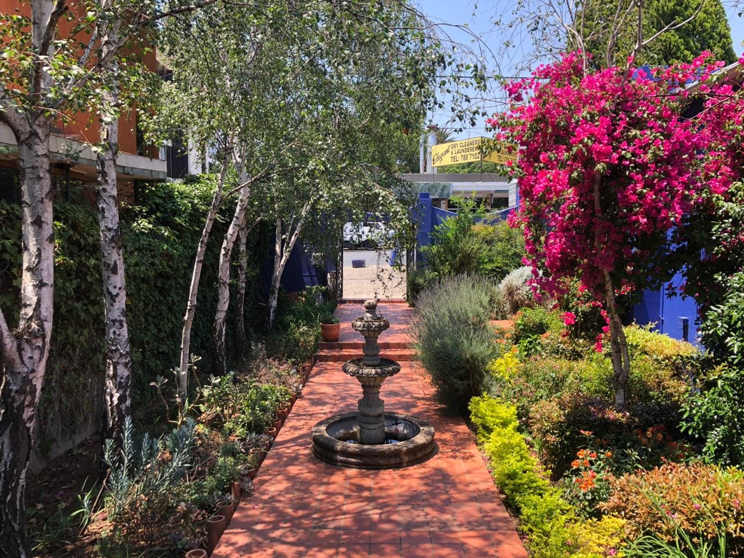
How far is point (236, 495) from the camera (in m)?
4.48
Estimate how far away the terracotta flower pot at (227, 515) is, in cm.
410.5
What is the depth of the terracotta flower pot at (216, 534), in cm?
382.4
